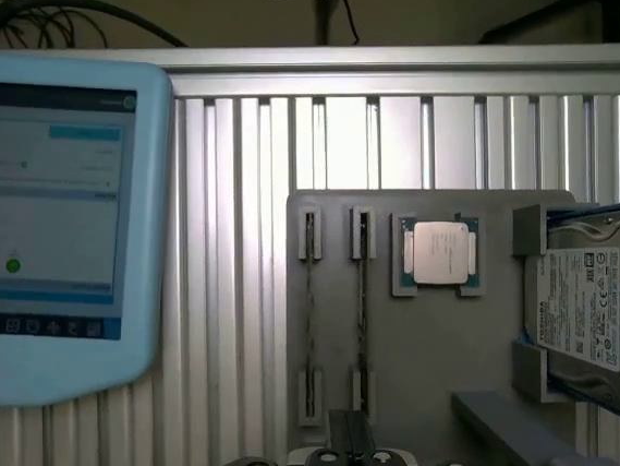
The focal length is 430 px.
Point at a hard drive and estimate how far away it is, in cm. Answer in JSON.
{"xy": [590, 312], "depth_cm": 22.9}
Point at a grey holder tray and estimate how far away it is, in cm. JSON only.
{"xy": [432, 366], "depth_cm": 30.5}
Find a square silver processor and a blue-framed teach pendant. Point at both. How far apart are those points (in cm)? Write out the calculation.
Square silver processor: pixel (441, 253), depth ≈ 29.2 cm
Blue-framed teach pendant: pixel (51, 224), depth ≈ 28.1 cm
Gap in the image plane ≈ 26.1 cm
Depth gap = 29.2 - 28.1 = 1.1 cm
Total distance = √(gap in the image plane² + depth gap²) = √(26.1² + 1.1²) = 26.1 cm
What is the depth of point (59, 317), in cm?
27.7
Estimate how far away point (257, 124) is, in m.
0.316
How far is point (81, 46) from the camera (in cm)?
119.3
